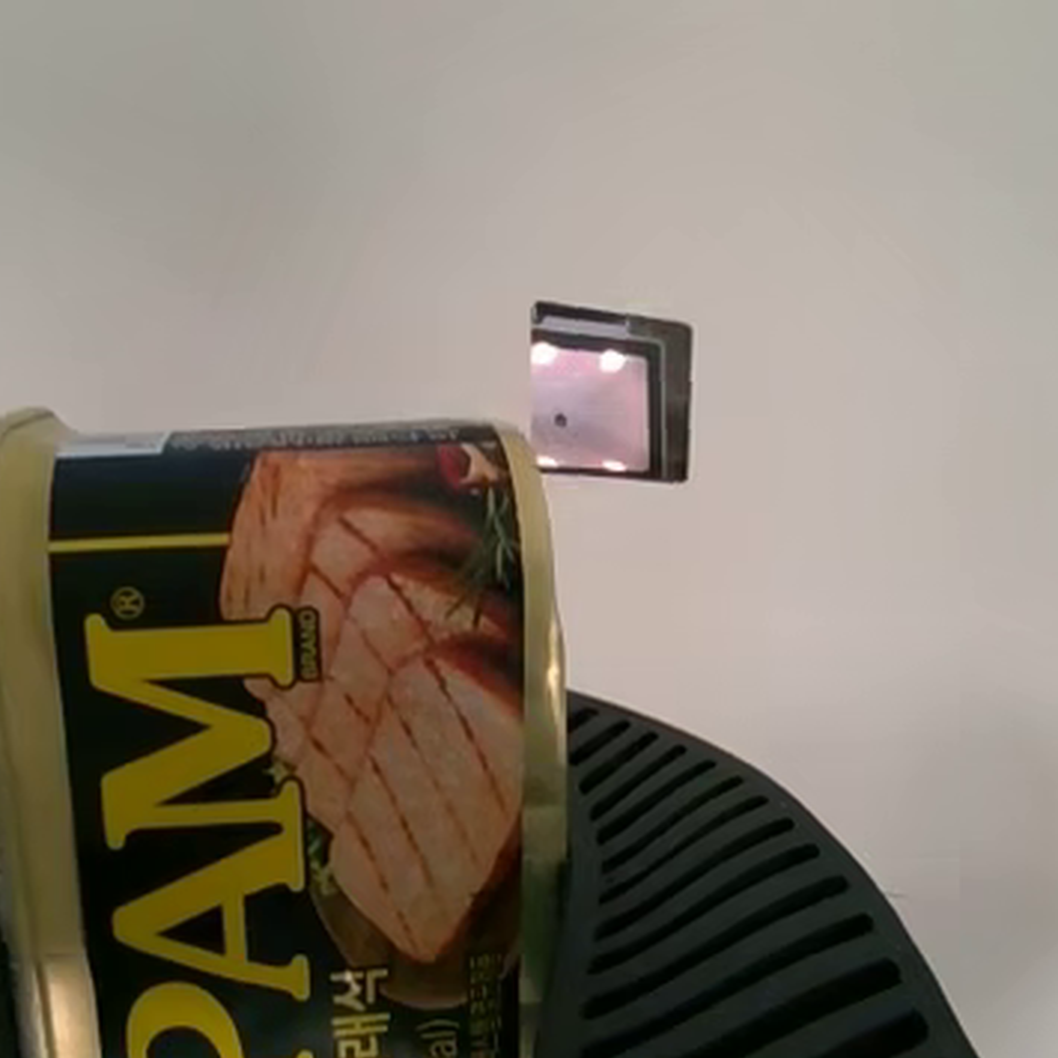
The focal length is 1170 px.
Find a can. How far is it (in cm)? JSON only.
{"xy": [299, 895], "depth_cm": 9.7}
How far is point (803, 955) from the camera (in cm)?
9.0
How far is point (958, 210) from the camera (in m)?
0.430
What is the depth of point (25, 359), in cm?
28.7
